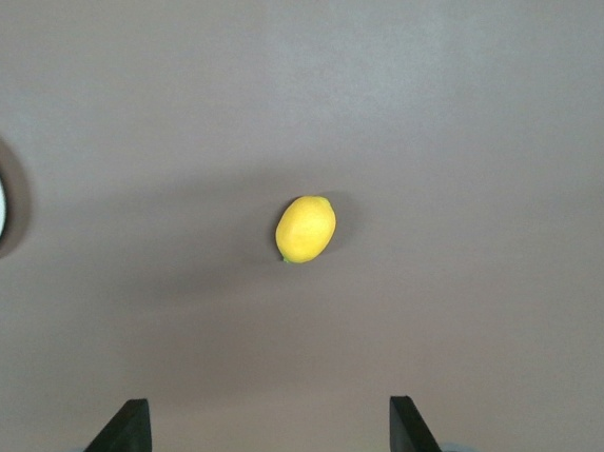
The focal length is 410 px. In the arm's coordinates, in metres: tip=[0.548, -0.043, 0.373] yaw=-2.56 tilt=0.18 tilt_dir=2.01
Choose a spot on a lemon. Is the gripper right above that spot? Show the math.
Lemon: at (306, 229)
Where the gripper would land: (292, 224)
Error right in the picture: about 0.016 m
Error up in the picture: about -0.005 m
Picture right, in the arm's axes = (cos(yaw), sin(yaw)) = (cos(-2.56), sin(-2.56)) = (-0.836, -0.549)
Picture up, in the arm's axes = (-sin(yaw), cos(yaw)) = (0.549, -0.836)
Move = error right * picture right + error up * picture up = 0.016 * (-0.836, -0.549) + (-0.005) * (0.549, -0.836) = (-0.016, -0.005) m
Target = tip + move = (0.548, -0.043) + (-0.016, -0.005) = (0.532, -0.048) m
Length of the move = sqrt((-0.016)^2 + (-0.005)^2) = 0.017 m
Lined up (within 0.02 m)? 0.017 < 0.02, so yes
